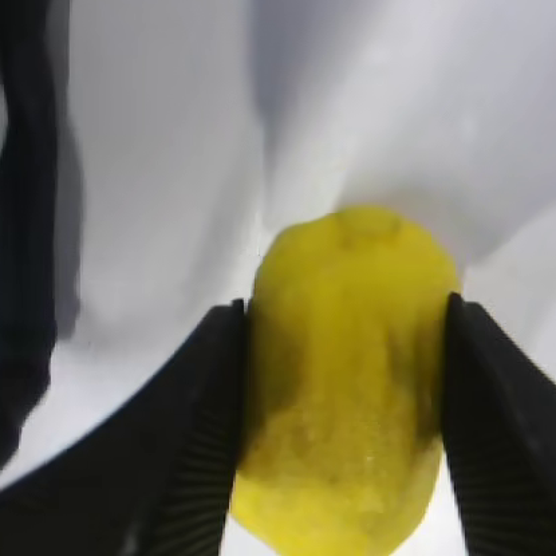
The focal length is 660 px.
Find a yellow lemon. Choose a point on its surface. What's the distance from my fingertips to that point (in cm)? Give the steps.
Where the fingertips would meet: at (342, 348), depth ≈ 12.1 cm
Yellow lemon: at (340, 456), depth ≈ 10.6 cm
Ahead = object depth - fingertip depth = 10.6 - 12.1 = -1.5 cm
Right of the fingertips ≈ 0.0 cm
Down from the fingertips ≈ 1.4 cm
Straight-line distance = sqrt(ahead^2 + right^2 + down^2) = sqrt((-1.5)^2 + 0.0^2 + 1.4^2) = 2.1 cm
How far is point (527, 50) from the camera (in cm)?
13.1
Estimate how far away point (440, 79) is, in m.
0.136
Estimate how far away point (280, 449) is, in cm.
10.8
